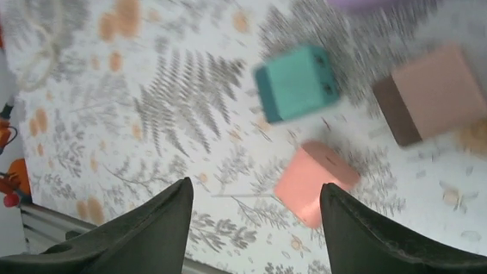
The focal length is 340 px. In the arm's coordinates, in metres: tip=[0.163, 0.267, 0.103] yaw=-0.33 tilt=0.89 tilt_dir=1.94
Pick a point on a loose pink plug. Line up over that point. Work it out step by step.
Loose pink plug: pixel (314, 183)
Spot straight below the gripper: (351, 149)
Offset right in the picture ≈ -0.012 m
Offset up in the picture ≈ -0.019 m
Picture right, in the arm's axes = (cos(yaw), sin(yaw)) = (cos(-0.33), sin(-0.33)) = (0.946, -0.324)
Picture up, in the arm's axes = (-sin(yaw), cos(yaw)) = (0.324, 0.946)
Move = offset right × picture right + offset up × picture up = -0.012 × (0.946, -0.324) + (-0.019) × (0.324, 0.946) = (-0.018, -0.014) m
New position = tip + move = (0.163, 0.267) + (-0.018, -0.014) = (0.145, 0.253) m
Distance to move = √((-0.018)² + (-0.014)²) = 0.023 m
Lined up already (within 0.02 m)? 0.023 ≥ 0.02, so no
